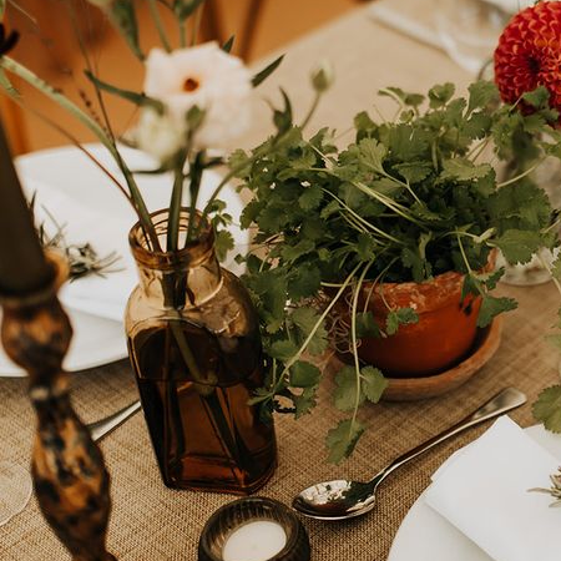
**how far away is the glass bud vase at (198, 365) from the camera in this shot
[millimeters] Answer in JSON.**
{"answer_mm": 951}

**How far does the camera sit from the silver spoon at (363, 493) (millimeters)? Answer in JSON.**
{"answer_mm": 987}

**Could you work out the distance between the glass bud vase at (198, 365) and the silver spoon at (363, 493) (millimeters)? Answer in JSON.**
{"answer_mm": 122}

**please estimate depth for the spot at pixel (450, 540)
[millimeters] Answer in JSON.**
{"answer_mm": 938}

